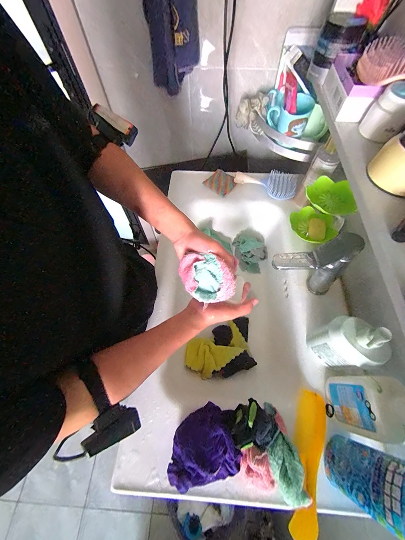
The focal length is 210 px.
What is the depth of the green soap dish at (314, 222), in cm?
52.3
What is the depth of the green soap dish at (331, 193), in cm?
45.5
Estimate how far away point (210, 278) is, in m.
0.329
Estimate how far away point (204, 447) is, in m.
0.323
